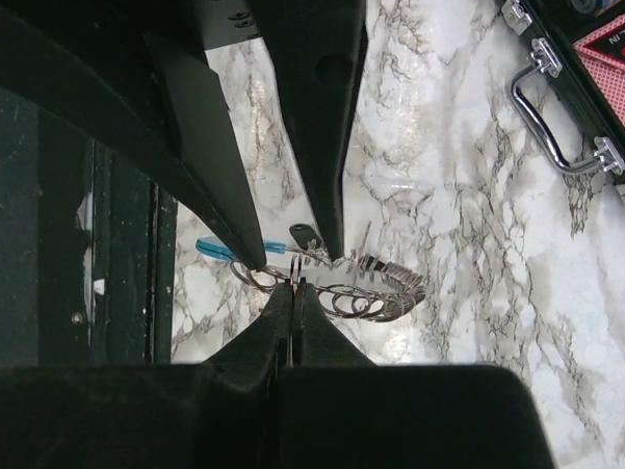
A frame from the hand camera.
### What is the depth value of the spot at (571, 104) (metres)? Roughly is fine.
0.35 m

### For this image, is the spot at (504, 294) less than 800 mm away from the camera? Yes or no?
Yes

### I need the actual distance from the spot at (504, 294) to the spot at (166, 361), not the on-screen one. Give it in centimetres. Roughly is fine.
34 cm

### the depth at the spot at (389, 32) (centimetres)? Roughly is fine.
38 cm

